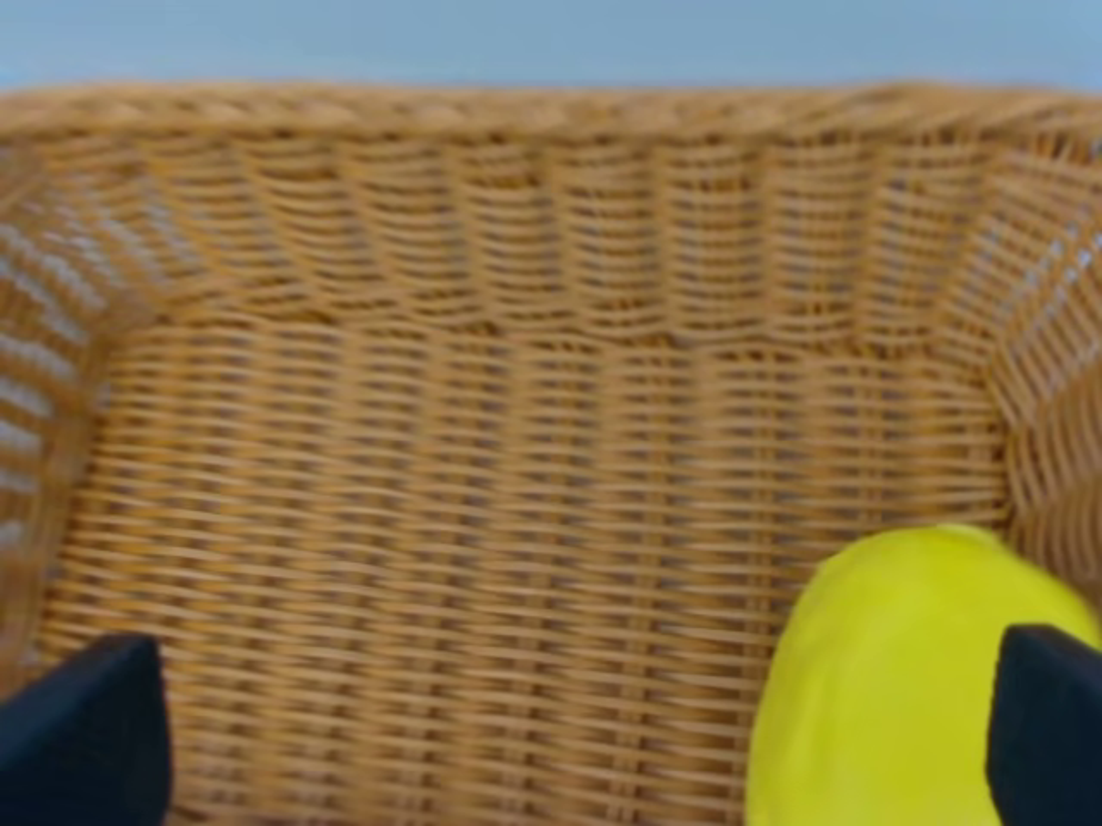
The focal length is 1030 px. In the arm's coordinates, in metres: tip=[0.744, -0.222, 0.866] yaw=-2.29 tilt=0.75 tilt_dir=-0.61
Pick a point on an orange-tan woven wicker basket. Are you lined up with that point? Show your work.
Orange-tan woven wicker basket: pixel (465, 413)
Where the gripper would land, going straight down: (629, 743)
Gap right in the image ≈ -0.041 m
Gap up in the image ≈ 0.083 m
Image right, in the arm's axes = (cos(yaw), sin(yaw)) = (cos(-2.29), sin(-2.29)) = (-0.659, -0.752)
Image up, in the arm's axes = (-sin(yaw), cos(yaw)) = (0.752, -0.659)
Move = gap right × image right + gap up × image up = -0.041 × (-0.659, -0.752) + 0.083 × (0.752, -0.659) = (0.089, -0.024) m
Target = tip + move = (0.744, -0.222) + (0.089, -0.024) = (0.833, -0.246) m
Length of the move = √(0.089² + (-0.024)²) = 0.092 m
Lined up (within 0.02 m)? 0.092 ≥ 0.02, so no
